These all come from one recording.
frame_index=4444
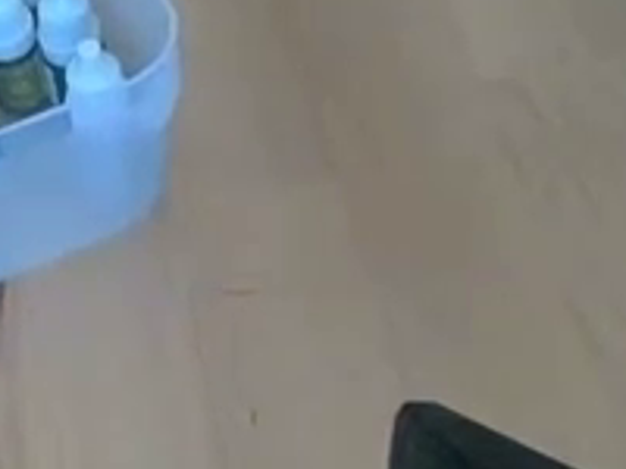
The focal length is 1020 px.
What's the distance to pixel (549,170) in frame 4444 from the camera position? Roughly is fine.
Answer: 300 millimeters
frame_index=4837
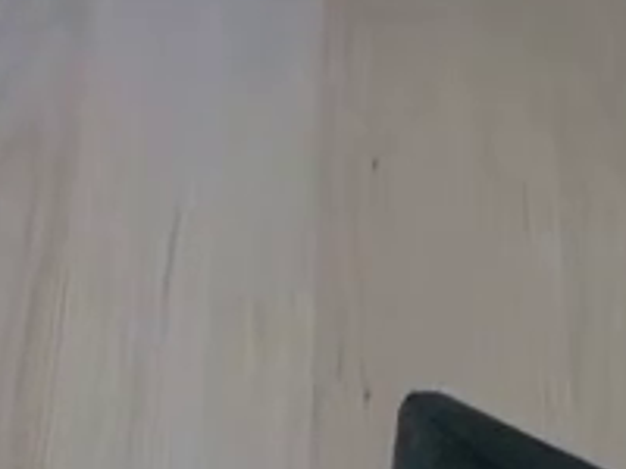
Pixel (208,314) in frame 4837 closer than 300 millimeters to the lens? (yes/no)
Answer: Yes
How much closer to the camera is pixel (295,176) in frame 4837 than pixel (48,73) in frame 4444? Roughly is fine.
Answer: 87 millimeters
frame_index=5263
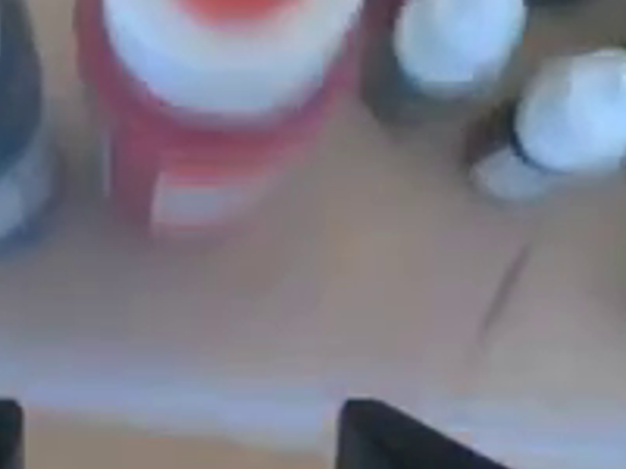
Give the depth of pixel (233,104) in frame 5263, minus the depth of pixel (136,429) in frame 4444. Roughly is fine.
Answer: -135 millimeters
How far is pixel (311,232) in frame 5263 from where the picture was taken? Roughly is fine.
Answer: 202 millimeters
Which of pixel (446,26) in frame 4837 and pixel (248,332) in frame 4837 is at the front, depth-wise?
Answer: Pixel (248,332) in frame 4837
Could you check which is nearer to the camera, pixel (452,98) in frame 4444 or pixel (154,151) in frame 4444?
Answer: Pixel (154,151) in frame 4444
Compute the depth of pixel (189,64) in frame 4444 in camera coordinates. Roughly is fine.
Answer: 320 millimeters
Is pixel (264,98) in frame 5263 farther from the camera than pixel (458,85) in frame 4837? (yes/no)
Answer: No
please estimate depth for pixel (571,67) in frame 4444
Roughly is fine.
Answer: 320 millimeters
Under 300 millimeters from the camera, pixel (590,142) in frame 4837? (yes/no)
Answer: Yes
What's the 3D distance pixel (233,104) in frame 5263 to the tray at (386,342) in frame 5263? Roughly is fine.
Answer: 95 millimeters
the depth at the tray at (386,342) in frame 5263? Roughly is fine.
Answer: 202 millimeters
